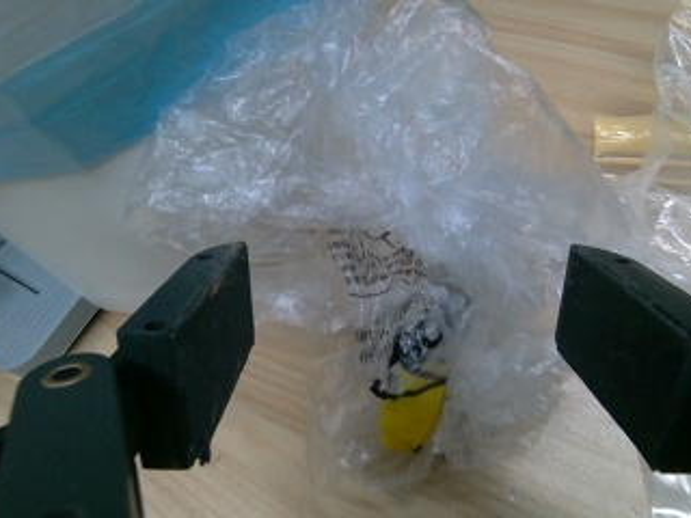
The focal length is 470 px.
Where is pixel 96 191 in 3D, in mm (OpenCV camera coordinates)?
(-60, -16, 115)

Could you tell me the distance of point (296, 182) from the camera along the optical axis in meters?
0.118

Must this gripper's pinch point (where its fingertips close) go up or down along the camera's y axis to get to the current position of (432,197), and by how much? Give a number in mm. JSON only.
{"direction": "up", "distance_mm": 24}

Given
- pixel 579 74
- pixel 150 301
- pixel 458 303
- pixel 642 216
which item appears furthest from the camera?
pixel 579 74

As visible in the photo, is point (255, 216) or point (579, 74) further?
point (579, 74)

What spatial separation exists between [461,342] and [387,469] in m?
0.047

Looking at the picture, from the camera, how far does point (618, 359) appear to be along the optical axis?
0.258ft

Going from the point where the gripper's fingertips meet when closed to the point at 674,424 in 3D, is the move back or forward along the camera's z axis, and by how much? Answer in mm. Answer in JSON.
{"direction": "back", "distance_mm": 45}

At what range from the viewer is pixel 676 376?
0.066 m

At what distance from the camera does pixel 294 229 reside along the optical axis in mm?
120

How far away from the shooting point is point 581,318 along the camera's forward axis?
0.089 meters

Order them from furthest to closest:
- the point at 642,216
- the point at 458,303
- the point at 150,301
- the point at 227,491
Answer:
the point at 642,216
the point at 227,491
the point at 458,303
the point at 150,301

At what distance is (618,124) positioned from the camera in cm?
19.3

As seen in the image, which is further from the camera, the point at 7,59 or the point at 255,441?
the point at 255,441

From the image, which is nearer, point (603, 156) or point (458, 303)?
point (458, 303)

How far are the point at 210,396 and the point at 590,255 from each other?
0.074 metres

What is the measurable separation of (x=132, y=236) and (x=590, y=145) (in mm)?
186

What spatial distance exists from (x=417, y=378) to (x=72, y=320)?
0.124m

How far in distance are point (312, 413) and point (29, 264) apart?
12.1cm

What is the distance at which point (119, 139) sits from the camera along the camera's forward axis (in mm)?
106

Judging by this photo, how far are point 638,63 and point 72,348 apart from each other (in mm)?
286

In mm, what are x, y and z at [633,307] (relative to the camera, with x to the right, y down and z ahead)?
(48, 8, 75)

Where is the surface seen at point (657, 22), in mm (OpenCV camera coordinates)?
(170, -129, 247)

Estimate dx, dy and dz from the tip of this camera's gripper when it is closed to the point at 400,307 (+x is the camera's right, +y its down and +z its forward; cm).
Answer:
(0.1, 0.4, 1.0)

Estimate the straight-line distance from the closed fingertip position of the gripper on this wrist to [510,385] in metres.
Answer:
0.044

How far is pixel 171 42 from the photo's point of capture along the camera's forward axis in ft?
0.323

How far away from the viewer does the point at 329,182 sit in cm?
11.6
